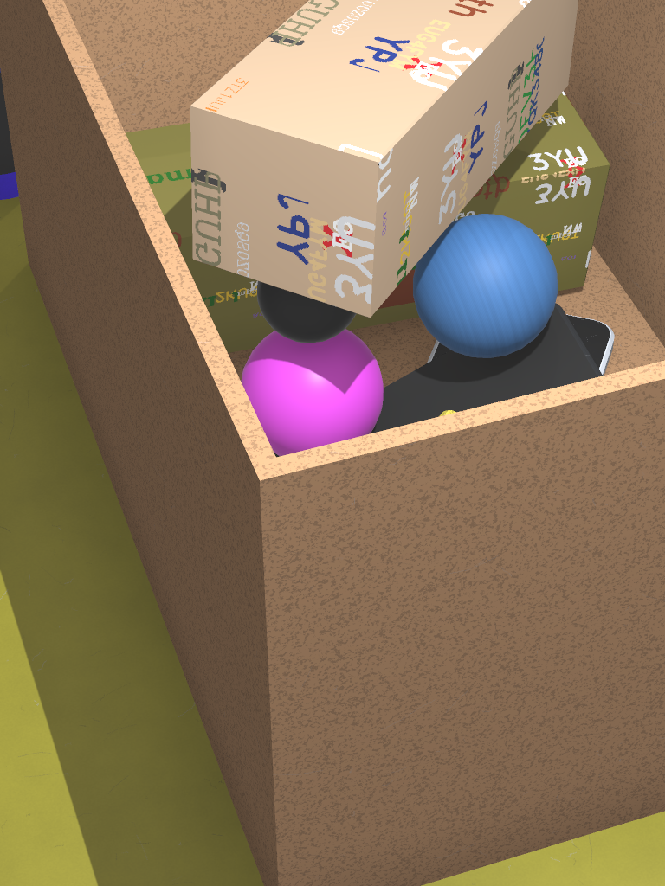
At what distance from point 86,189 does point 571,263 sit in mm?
273

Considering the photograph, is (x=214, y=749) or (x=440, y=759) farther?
(x=214, y=749)

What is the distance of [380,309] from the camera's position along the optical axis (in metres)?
0.89

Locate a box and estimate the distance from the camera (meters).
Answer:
(366, 137), 0.688 meters

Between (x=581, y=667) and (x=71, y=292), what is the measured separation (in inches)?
11.34

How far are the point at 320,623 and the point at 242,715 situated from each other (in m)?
0.09

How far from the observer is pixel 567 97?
2.934 ft

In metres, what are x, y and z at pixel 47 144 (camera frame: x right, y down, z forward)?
(-0.111, -0.116, 0.782)

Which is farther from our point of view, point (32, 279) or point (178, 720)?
point (32, 279)

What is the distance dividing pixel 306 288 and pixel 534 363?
0.12m

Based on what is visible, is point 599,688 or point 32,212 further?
point 32,212

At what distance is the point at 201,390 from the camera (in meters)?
0.59

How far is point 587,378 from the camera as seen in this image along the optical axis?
2.555ft

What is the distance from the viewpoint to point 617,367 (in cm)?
88.7

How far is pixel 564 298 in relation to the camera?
3.018 ft

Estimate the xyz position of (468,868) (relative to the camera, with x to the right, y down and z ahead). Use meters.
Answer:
(0.048, 0.149, 0.704)

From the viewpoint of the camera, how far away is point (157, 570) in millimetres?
772

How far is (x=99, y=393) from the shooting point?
812mm
